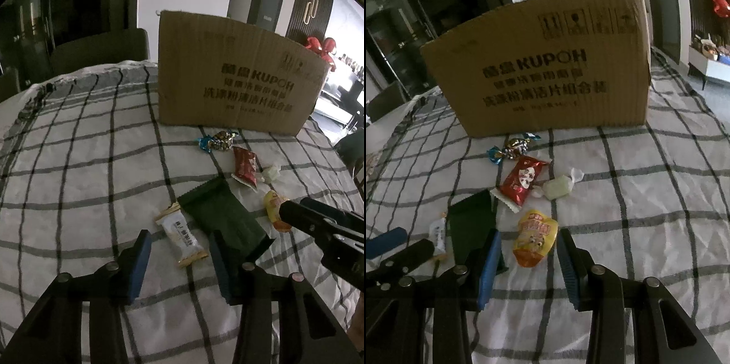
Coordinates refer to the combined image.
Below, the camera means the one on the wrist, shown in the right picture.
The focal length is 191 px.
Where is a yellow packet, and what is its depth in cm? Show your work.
Pixel: (534, 237)
Endpoints: (519, 266), (545, 215)
Size in pixels = √((545 − 519)² + (266 − 215)²) = 57 px
Physical size ≈ 4.4 cm
Distance from the camera = focal length × physical size / size in pixels = 191 × 4.4 / 57 = 14.7 cm
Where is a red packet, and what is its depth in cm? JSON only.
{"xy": [523, 180], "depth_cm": 17.2}
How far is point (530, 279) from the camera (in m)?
0.134
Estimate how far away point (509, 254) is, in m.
0.151
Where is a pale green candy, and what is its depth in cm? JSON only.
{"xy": [558, 188], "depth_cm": 16.6}
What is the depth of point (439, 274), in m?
0.155
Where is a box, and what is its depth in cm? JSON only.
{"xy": [541, 75], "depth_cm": 16.0}
